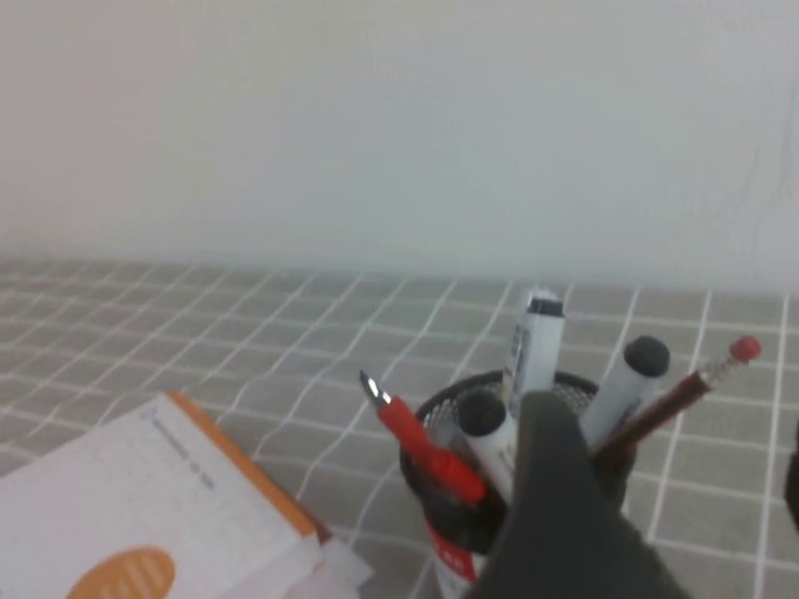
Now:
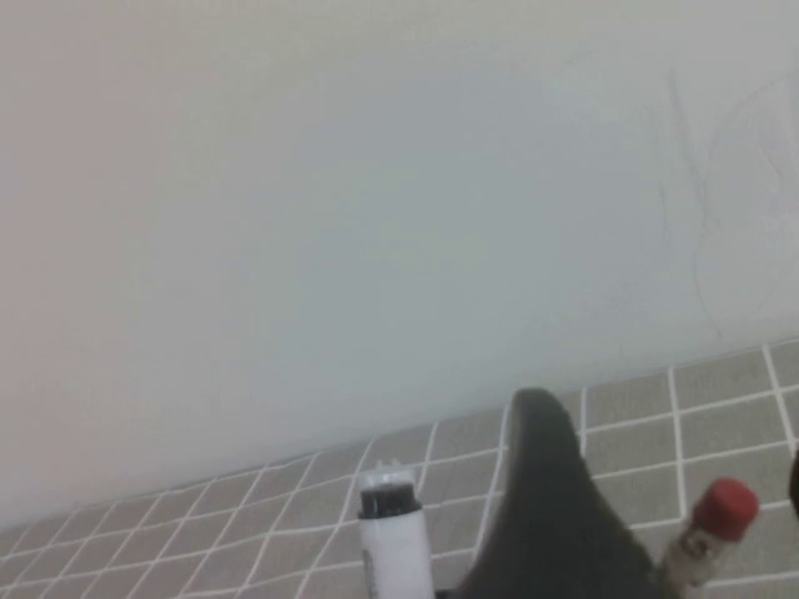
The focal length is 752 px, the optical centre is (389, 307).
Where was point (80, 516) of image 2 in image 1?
[196, 270]
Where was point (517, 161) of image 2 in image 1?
[653, 93]
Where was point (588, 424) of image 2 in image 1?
[634, 314]
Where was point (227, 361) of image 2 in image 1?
[356, 183]
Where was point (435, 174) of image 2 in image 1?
[583, 83]
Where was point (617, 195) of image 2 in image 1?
[722, 145]
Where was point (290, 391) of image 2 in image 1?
[399, 222]
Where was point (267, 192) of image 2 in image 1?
[439, 56]
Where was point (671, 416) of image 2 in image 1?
[698, 325]
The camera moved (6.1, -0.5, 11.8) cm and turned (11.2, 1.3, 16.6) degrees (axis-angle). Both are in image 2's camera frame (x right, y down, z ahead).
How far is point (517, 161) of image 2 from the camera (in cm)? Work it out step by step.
Same point in image 1: (653, 93)
Lens distortion: small
Without the rotation = (653, 93) rotated by (-11.2, -1.3, -16.6) degrees = (575, 184)
Parallax in x = 575 − 517 = 58 px
Pixels from centre = 575 − 389 = 186 px
Depth = (focal length × move right − pixels from centre × move ahead) ÷ parallax = (752 × 6.1 − 186 × 11.8) ÷ 58 = (4587.2 − 2194.8) ÷ 58 = 2392.4 ÷ 58 = 41.2 cm
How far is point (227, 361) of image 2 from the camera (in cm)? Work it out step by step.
Same point in image 1: (356, 183)
Lens distortion: small
Without the rotation = (356, 183) rotated by (-11.2, -1.3, -16.6) degrees = (327, 346)
Parallax in x = 327 − 227 = 100 px
Pixels from centre = 327 − 389 = -62 px
Depth = (focal length × move right − pixels from centre × move ahead) ÷ parallax = (752 × 6.1 − (-62) × 11.8) ÷ 100 = (4587.2 − (-731.6)) ÷ 100 = 5318.8 ÷ 100 = 53.2 cm
